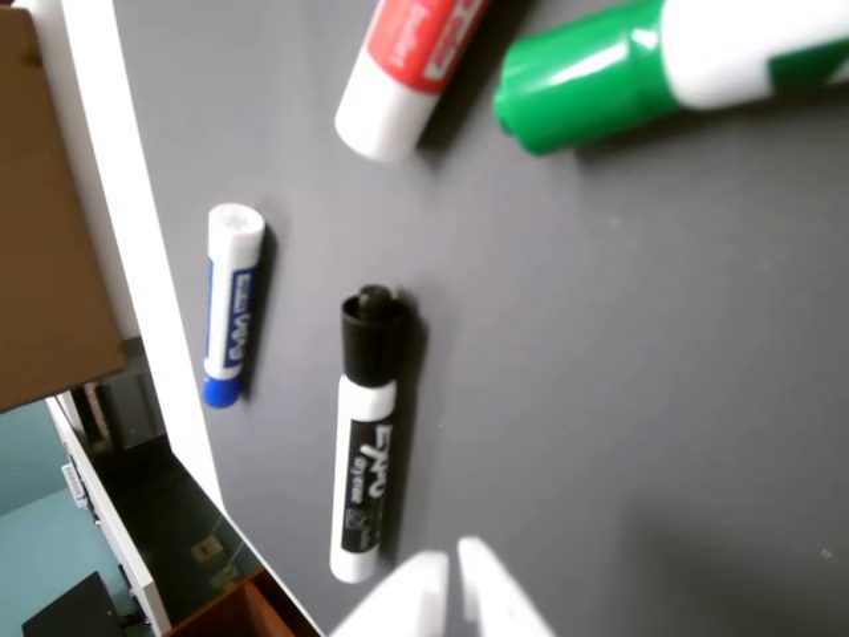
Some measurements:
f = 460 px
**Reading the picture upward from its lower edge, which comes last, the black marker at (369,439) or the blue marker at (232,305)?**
the blue marker

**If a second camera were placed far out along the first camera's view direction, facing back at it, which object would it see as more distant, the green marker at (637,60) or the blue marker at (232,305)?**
the green marker

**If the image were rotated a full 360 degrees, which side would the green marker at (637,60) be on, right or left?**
right

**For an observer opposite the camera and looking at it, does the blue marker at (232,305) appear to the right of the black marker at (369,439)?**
yes

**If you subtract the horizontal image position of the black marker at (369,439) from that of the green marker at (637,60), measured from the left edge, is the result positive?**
yes

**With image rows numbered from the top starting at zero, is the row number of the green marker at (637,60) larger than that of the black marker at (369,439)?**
no

